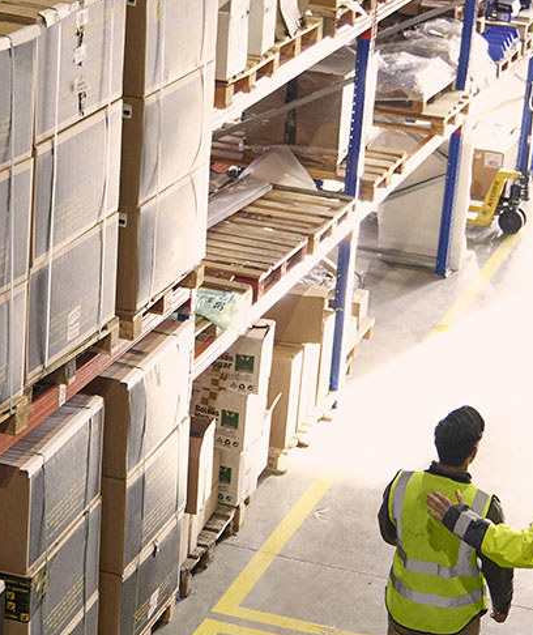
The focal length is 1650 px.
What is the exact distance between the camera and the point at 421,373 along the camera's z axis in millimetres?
11565

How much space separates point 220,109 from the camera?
8.33 m

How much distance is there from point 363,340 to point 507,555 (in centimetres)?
578

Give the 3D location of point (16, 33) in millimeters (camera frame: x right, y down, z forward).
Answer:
(-848, -963, 5531)

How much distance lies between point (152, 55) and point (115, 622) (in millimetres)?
2663

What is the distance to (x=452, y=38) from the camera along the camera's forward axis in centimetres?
1295

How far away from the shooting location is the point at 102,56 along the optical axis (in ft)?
20.4

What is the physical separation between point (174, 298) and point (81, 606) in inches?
59.1

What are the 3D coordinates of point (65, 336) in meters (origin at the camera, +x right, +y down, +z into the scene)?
(-0.79, 0.07, 6.48)

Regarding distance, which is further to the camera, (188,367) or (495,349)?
(495,349)

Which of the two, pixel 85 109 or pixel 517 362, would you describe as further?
pixel 517 362

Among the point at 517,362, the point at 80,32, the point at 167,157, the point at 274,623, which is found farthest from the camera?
the point at 517,362

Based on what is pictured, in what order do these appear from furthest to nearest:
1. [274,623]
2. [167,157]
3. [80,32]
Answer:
[274,623], [167,157], [80,32]

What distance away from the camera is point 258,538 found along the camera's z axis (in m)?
9.27

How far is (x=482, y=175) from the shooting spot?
14877mm

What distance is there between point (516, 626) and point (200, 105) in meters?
3.23

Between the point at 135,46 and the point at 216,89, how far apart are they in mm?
1907

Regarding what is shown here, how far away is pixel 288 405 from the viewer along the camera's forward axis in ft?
32.7

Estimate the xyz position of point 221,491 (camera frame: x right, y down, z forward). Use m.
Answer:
(-0.25, 0.97, 9.26)

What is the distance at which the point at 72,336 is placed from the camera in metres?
6.54

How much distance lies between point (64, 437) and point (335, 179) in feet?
17.0

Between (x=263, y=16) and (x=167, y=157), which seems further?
(x=263, y=16)

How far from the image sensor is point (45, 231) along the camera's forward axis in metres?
6.02
